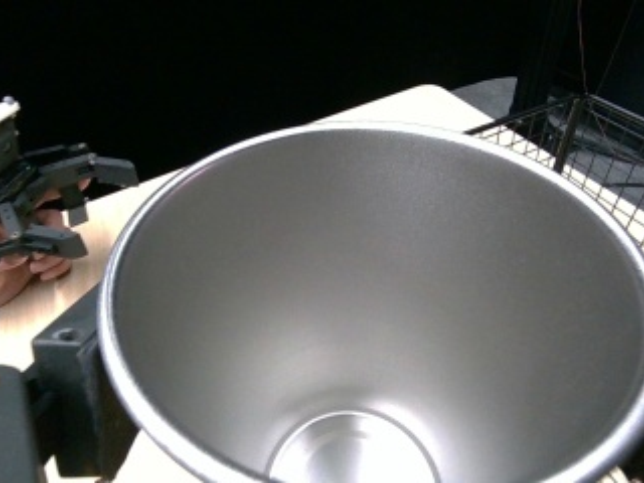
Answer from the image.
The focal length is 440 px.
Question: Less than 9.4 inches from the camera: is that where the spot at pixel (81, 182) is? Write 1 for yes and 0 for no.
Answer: 0

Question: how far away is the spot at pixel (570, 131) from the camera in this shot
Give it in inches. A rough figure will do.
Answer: About 11 inches

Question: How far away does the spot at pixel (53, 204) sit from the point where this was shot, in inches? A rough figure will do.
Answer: About 16 inches

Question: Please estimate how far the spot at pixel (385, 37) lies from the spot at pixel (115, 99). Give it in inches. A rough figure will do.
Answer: About 26 inches

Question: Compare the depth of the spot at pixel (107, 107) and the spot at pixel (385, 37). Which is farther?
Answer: The spot at pixel (385, 37)

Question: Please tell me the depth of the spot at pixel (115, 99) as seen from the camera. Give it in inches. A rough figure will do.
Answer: About 33 inches

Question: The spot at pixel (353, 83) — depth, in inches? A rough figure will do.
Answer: About 44 inches

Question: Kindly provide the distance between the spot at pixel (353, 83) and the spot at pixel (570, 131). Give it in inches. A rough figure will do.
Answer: About 35 inches

